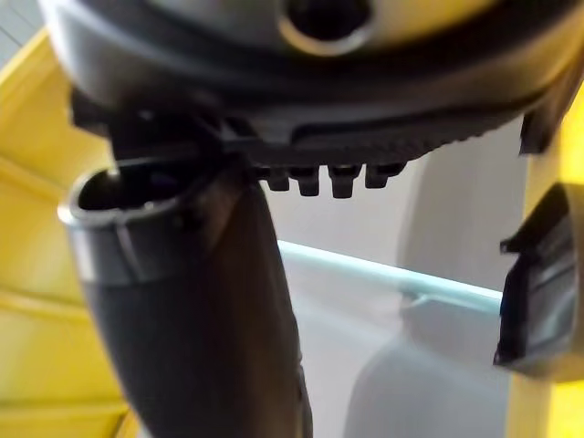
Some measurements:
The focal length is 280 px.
[request] What is the direct line distance between the surface at (500, 400) and the surface at (62, 117)? [cm] Use a full sentence.
[reply] distance from the surface at (500, 400) to the surface at (62, 117) is roughly 21.0 cm
[request] distance from the surface at (536, 241) to the surface at (304, 90)? [cm] Use a full sentence.
[reply] The distance from the surface at (536, 241) to the surface at (304, 90) is 7.3 cm.
[request] hey which is further back, the surface at (62, 117) or the surface at (304, 90)
Use a full sentence.
[reply] From the camera's viewpoint, the farther of the surface at (62, 117) and the surface at (304, 90) is the surface at (62, 117).
